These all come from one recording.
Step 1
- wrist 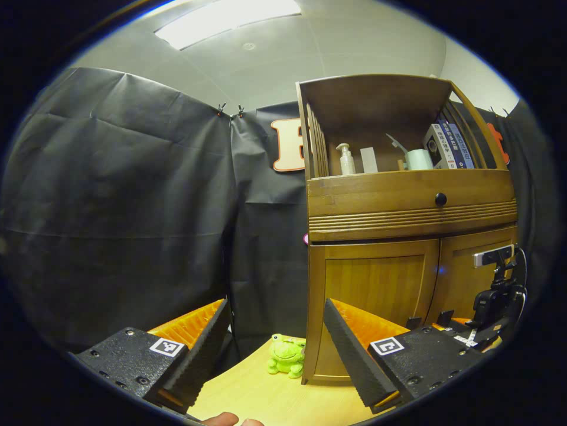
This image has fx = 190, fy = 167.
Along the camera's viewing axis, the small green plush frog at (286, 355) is 17 inches out.
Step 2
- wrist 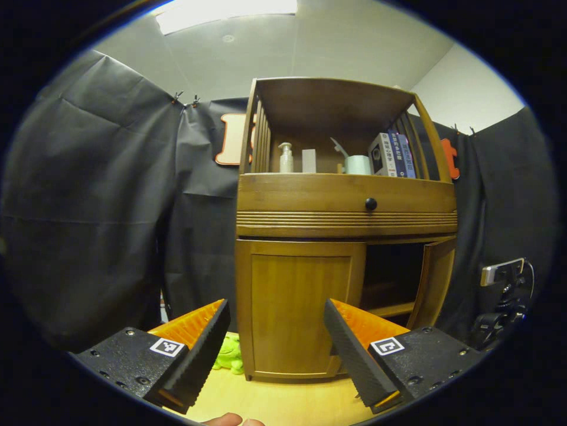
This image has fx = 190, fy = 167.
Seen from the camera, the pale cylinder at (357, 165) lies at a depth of 20 inches.
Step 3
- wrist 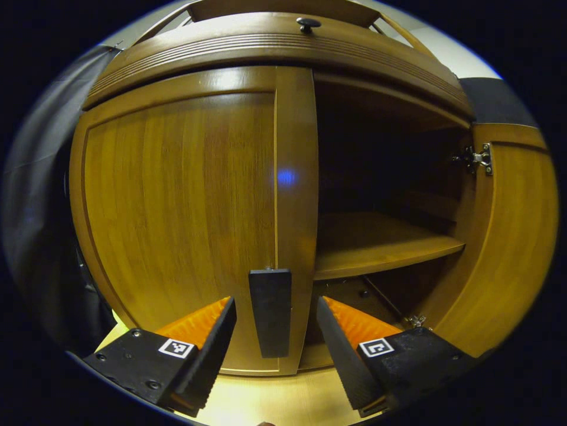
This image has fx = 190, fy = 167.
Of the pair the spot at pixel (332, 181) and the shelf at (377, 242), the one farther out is the spot at pixel (332, 181).
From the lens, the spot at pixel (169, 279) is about 6 inches away.
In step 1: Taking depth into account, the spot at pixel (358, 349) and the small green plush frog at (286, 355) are 22 inches apart.
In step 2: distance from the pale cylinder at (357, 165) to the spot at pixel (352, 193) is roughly 8 inches
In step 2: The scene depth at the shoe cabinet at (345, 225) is 14 inches.
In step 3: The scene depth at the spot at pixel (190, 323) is 4 inches.
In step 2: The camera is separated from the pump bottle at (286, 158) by 24 inches.
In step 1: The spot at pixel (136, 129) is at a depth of 16 inches.
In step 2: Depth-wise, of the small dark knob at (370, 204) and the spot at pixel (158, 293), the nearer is the small dark knob at (370, 204).
